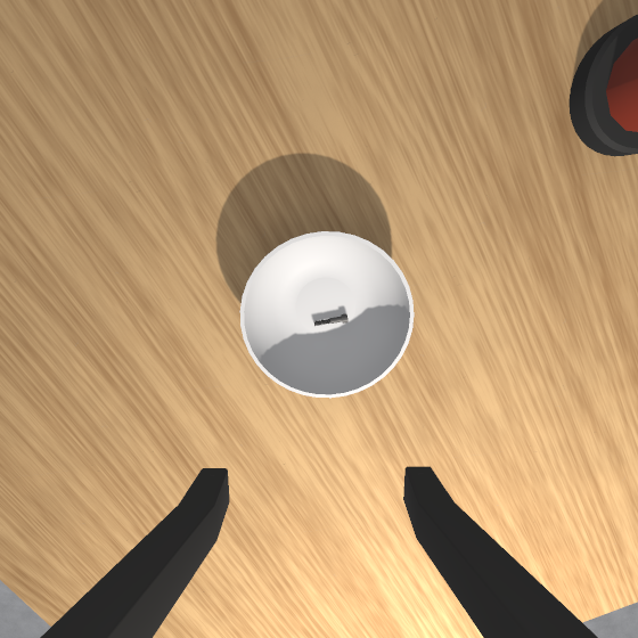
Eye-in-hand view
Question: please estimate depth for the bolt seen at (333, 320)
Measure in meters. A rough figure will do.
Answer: 0.32m

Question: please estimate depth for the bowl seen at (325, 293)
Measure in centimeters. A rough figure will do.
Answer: 32cm

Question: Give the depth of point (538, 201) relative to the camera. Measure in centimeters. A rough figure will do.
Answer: 30cm

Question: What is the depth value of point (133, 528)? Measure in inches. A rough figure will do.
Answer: 15in

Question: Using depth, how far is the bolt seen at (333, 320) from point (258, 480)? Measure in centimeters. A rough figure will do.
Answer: 19cm

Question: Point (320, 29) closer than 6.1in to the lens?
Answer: No

